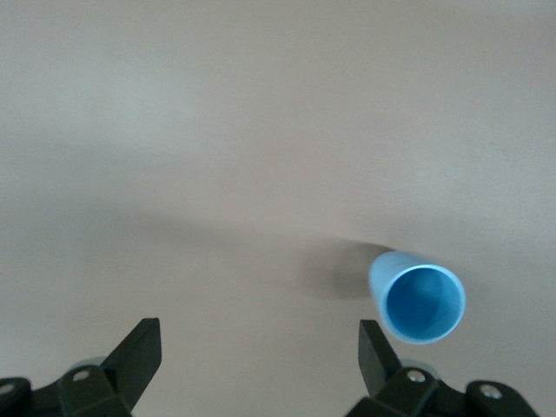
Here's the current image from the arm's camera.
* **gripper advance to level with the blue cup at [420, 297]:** 21.1cm
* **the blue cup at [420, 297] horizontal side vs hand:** right
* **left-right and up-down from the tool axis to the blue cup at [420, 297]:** right by 16.8cm and down by 5.3cm
